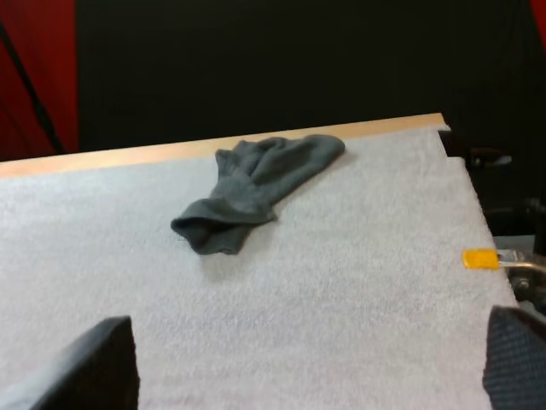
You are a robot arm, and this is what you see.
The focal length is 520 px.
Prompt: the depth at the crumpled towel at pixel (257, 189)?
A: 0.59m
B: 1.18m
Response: A: 0.59m

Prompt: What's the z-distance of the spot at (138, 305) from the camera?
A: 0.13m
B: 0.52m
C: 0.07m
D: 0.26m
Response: B: 0.52m

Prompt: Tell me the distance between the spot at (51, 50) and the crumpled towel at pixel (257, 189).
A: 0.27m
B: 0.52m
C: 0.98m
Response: C: 0.98m

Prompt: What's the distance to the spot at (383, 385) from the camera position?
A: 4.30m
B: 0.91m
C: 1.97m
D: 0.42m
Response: D: 0.42m

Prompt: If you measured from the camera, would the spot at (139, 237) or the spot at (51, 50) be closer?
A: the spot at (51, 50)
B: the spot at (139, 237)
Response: B: the spot at (139, 237)

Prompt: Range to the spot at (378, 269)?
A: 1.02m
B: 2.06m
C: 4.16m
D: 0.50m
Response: D: 0.50m

